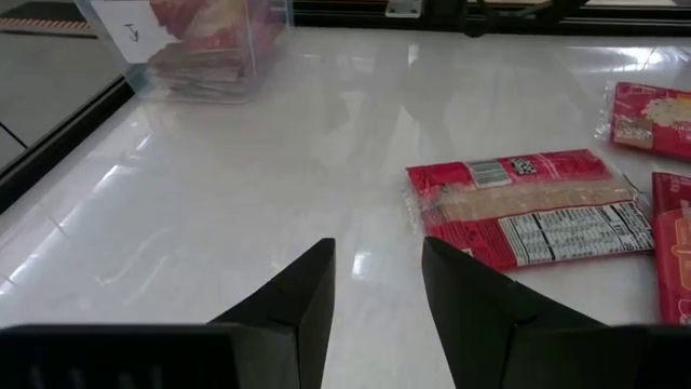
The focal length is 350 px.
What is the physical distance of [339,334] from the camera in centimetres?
21.1

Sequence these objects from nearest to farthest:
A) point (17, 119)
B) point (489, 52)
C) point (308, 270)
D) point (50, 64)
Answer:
point (308, 270) < point (489, 52) < point (17, 119) < point (50, 64)

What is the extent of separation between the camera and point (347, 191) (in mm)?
292

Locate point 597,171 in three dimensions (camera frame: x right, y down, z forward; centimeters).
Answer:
(19.7, -2.1, 27.4)

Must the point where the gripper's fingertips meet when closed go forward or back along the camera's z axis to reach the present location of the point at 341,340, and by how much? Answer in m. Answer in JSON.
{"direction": "forward", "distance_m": 0.099}

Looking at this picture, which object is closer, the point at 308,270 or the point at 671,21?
the point at 308,270

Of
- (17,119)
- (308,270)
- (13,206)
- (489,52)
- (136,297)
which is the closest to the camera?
(308,270)

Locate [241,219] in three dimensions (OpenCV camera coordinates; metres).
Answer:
(-0.085, 0.017, 0.276)

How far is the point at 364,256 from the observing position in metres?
0.25

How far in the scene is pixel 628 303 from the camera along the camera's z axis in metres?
0.21

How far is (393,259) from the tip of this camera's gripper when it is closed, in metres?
0.14

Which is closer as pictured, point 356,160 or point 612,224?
point 612,224

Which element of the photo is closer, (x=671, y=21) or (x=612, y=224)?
(x=612, y=224)

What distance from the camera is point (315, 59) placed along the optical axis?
455mm

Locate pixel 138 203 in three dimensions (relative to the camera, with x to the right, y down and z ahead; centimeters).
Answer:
(-17.8, 0.5, 29.4)

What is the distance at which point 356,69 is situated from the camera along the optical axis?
432 mm

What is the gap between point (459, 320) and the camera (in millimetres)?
79

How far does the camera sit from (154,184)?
310 millimetres

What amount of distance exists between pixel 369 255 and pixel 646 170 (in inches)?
9.62

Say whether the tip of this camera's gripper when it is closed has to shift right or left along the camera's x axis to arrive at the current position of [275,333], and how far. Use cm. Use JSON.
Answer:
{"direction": "left", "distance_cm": 2.1}

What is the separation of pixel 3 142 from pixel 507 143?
2464mm

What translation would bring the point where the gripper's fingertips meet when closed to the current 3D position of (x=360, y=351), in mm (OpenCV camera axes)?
(-3, 70, 94)

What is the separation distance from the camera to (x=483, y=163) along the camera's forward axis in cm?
28.4

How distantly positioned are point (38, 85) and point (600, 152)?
304.6cm

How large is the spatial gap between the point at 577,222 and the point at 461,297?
0.21m

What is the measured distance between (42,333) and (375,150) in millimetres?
301

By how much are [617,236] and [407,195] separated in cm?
14.6
